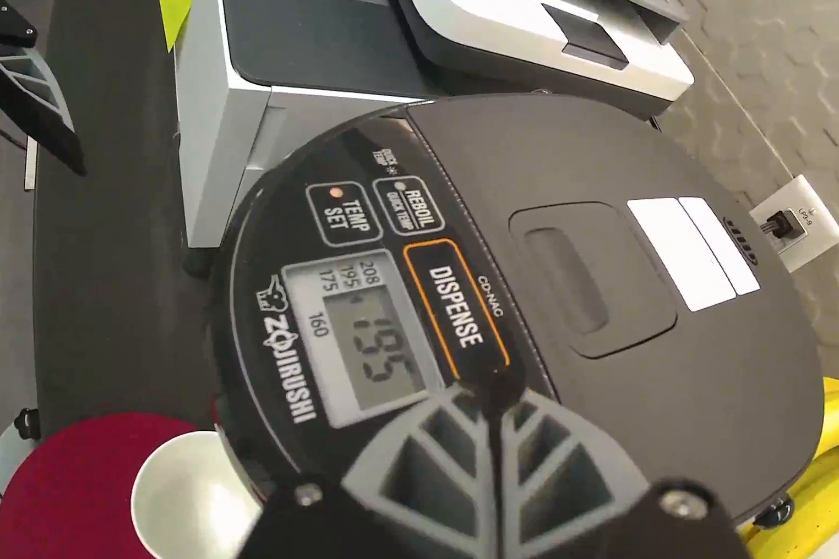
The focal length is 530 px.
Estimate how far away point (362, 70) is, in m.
0.353
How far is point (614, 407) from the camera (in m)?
0.161
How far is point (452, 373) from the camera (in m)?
0.141
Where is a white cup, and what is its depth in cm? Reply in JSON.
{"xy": [198, 509], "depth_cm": 29.1}
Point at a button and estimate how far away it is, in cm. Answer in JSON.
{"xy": [340, 206], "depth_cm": 15.7}
